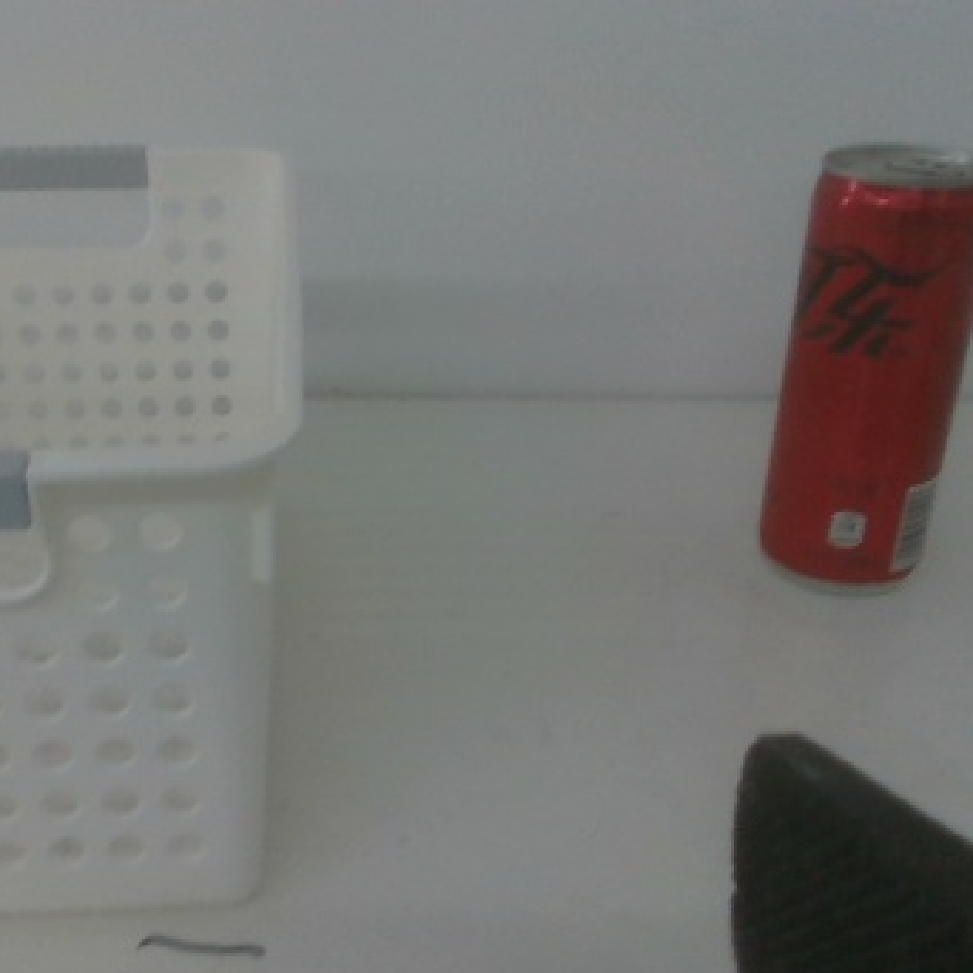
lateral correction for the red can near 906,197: right
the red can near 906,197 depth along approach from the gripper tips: 29 centimeters
